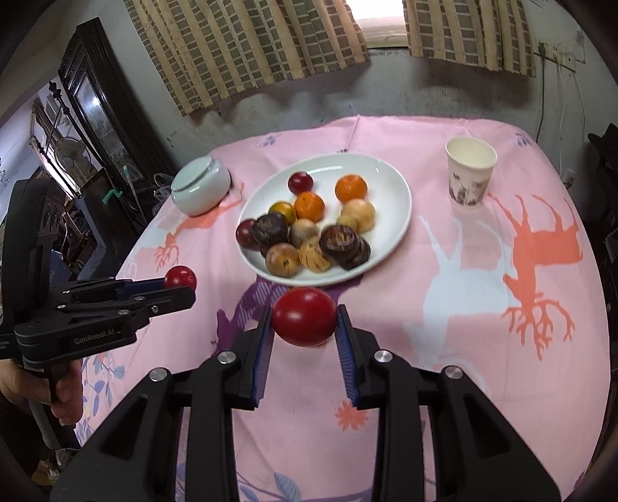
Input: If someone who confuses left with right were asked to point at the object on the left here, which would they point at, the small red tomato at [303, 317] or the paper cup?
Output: the paper cup
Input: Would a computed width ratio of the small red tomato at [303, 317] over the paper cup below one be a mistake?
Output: no
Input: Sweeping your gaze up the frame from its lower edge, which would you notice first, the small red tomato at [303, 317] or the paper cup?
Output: the small red tomato
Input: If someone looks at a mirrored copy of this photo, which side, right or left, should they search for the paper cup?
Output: left
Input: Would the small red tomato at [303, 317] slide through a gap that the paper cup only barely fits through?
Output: yes
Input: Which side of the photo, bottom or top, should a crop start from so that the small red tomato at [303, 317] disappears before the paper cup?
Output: bottom
